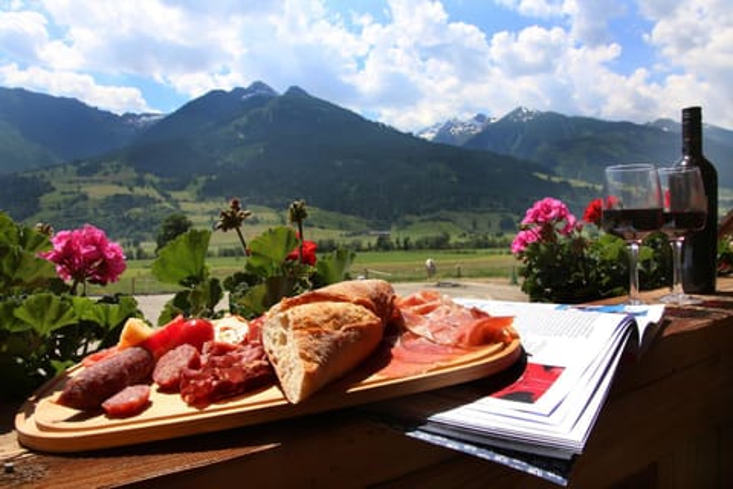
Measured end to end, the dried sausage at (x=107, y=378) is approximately 82 millimetres.
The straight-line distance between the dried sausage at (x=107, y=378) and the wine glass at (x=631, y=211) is 759 millimetres.
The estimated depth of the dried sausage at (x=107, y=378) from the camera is 626 millimetres.
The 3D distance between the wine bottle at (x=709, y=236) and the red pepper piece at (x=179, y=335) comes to 946 millimetres.
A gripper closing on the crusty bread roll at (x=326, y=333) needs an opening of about 75 millimetres.
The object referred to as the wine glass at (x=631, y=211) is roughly 195 millimetres long.
